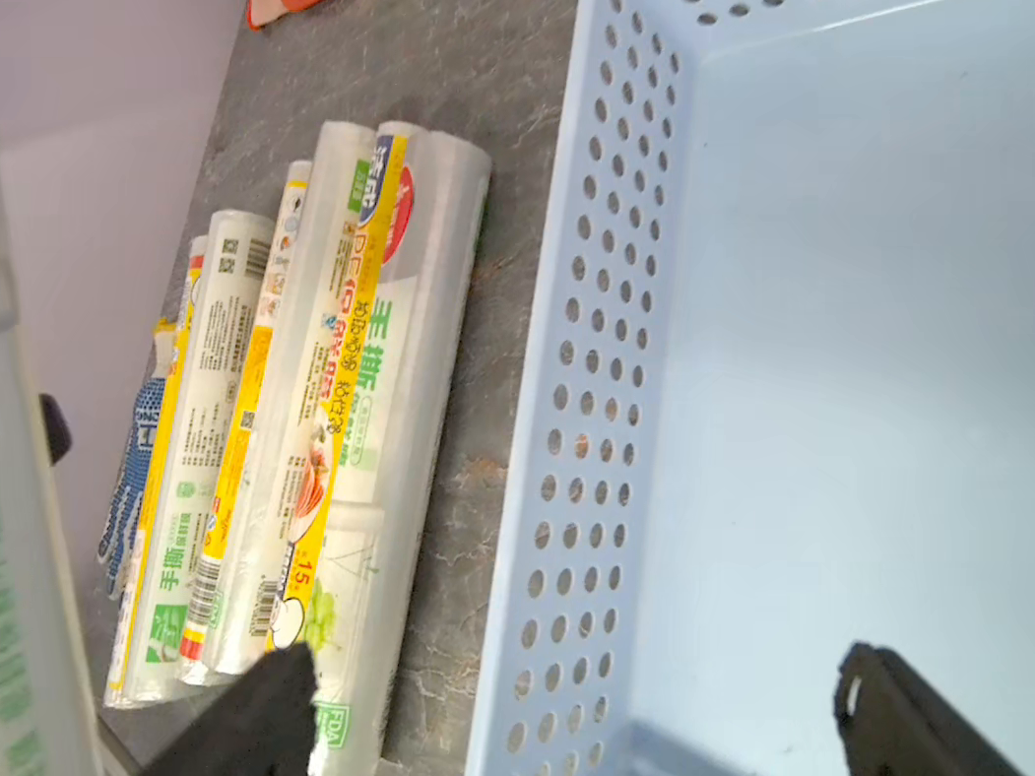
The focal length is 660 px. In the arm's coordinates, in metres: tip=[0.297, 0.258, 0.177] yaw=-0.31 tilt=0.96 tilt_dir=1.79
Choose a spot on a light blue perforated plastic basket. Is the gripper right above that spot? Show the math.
Light blue perforated plastic basket: pixel (931, 392)
Where the gripper would land: (856, 617)
Error right in the picture: about 0.032 m
Error up in the picture: about 0.067 m
Picture right, in the arm's axes = (cos(yaw), sin(yaw)) = (cos(-0.31), sin(-0.31)) = (0.952, -0.305)
Picture up, in the arm's axes = (-sin(yaw), cos(yaw)) = (0.305, 0.952)
Move = error right * picture right + error up * picture up = 0.032 * (0.952, -0.305) + 0.067 * (0.305, 0.952) = (0.051, 0.054) m
New position = tip + move = (0.297, 0.258) + (0.051, 0.054) = (0.348, 0.312) m
Distance to move = sqrt(0.051^2 + 0.054^2) = 0.074 m
Lined up (within 0.02 m)? 0.074 >= 0.02, so no
